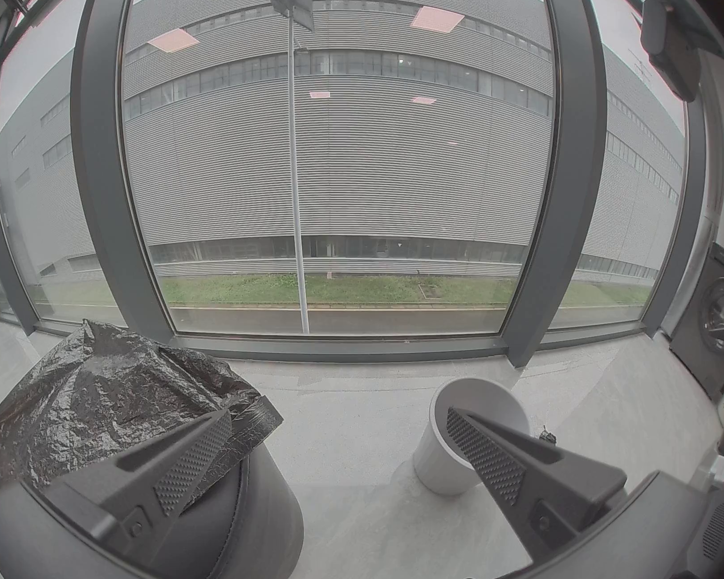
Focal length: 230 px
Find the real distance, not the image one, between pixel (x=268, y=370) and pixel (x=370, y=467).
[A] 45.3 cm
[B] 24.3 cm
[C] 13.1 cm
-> A
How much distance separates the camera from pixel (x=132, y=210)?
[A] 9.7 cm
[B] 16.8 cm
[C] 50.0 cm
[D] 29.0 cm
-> C
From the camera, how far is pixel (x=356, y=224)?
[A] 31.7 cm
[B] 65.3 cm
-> B
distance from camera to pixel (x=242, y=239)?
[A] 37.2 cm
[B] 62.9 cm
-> B
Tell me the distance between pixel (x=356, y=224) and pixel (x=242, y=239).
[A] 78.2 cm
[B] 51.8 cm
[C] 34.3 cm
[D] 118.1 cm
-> C
